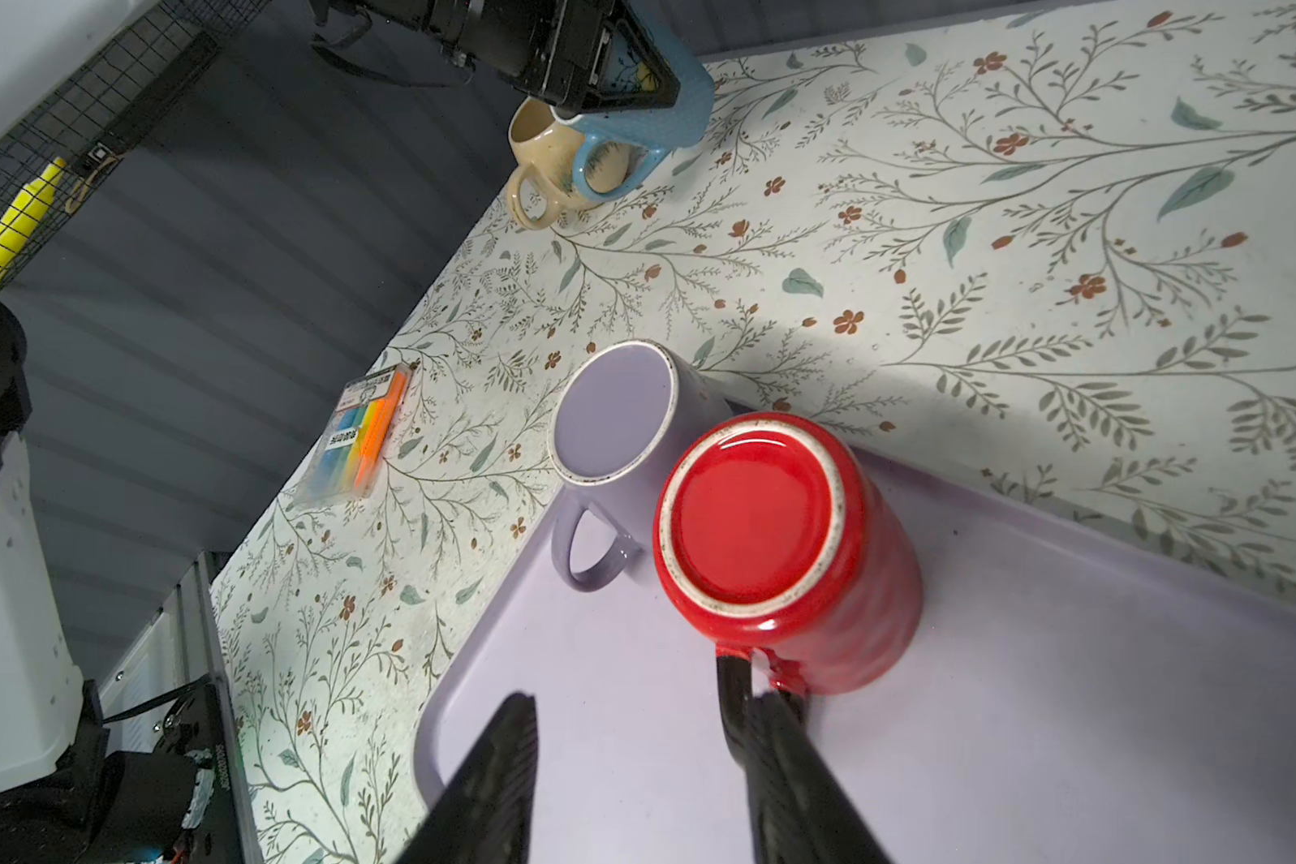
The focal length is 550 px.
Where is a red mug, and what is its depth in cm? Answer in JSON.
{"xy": [786, 565], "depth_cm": 17.8}
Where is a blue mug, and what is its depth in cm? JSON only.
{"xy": [662, 129], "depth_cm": 38.5}
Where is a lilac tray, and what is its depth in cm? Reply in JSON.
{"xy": [1121, 737], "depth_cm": 17.8}
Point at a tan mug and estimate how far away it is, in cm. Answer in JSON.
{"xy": [543, 143], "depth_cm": 45.9}
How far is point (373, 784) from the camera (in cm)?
34.0
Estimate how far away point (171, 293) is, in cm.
55.6
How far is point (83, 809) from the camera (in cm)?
34.6
